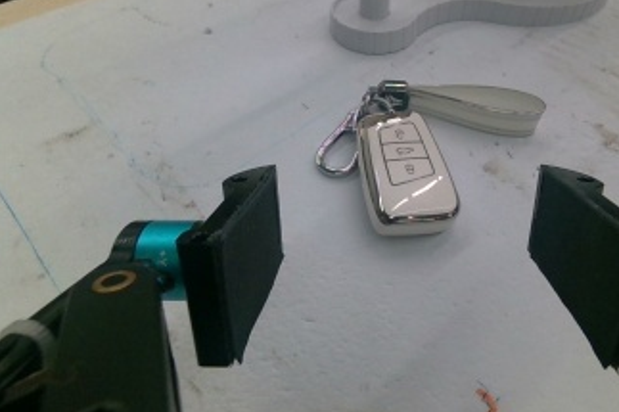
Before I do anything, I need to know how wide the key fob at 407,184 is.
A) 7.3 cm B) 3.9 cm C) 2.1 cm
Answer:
B
